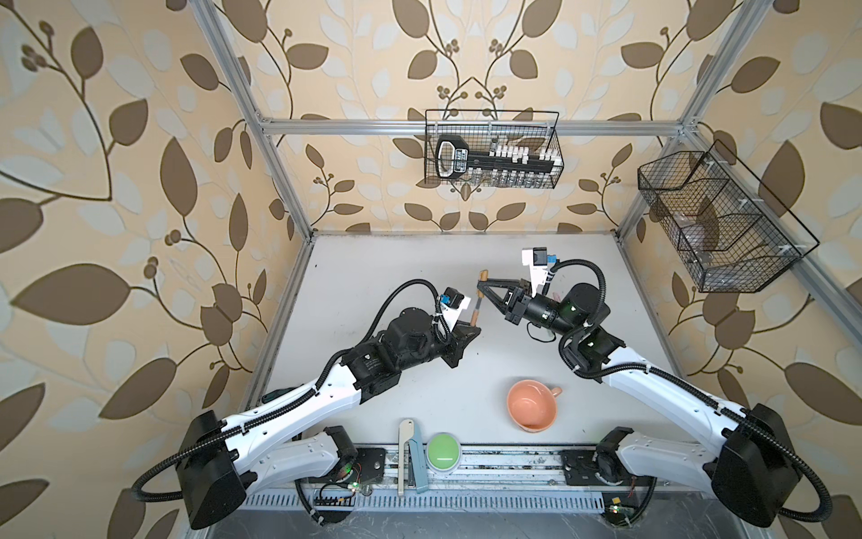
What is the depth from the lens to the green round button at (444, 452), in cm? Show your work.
Edges: (426, 452), (462, 452)
True size ≈ 8.2 cm
Apparent size = 462 - 426 = 36 px
Focal length ≈ 330 px
Depth = focal length × true size / apparent size = 330 × 8.2 / 36 = 75.2 cm
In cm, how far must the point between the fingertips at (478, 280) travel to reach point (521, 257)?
10.1
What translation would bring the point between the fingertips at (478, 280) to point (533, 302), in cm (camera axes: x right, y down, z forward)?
9.8, 3.9, -4.6
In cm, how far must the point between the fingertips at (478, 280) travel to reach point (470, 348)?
14.5
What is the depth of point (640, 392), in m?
0.51
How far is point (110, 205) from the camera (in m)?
0.54
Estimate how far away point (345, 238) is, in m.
1.22
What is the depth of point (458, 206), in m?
1.17
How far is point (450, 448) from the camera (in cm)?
75.8
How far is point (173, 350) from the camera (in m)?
0.66
